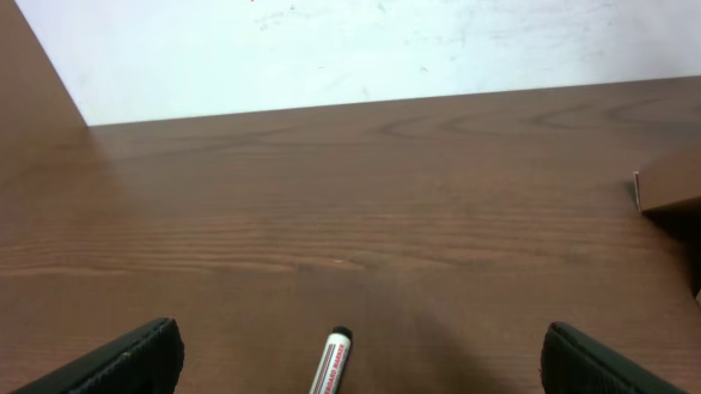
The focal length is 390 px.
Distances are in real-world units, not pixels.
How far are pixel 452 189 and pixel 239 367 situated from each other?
0.26 m

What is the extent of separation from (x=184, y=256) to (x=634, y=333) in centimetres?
36.8

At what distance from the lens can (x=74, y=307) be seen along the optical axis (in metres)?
0.34

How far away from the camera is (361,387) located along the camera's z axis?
0.24m

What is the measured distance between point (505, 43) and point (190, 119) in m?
0.50

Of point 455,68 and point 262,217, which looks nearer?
point 262,217

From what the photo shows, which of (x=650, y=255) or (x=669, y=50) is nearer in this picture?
(x=650, y=255)

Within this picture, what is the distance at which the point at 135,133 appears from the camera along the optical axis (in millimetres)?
633

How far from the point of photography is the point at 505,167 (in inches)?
16.53

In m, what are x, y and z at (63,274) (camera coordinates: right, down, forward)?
(-0.275, 0.075, 0.373)

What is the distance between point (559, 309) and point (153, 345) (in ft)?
0.89

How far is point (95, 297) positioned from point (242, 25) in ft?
1.31

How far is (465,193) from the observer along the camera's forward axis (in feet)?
1.29

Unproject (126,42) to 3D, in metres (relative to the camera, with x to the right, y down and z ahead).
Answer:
(-0.337, -0.232, 0.591)

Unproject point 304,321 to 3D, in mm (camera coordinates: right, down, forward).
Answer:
(-35, 94, 292)

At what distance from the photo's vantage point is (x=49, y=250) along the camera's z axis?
1.341ft

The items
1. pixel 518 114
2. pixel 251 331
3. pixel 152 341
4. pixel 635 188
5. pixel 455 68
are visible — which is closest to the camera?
pixel 152 341

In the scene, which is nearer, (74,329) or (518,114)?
(74,329)

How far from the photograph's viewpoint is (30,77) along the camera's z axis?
1.945ft

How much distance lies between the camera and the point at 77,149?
2.022ft

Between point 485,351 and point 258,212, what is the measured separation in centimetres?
26.0

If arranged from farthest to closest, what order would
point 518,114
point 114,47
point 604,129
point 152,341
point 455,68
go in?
1. point 114,47
2. point 455,68
3. point 518,114
4. point 604,129
5. point 152,341

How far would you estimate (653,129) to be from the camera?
43.8 cm
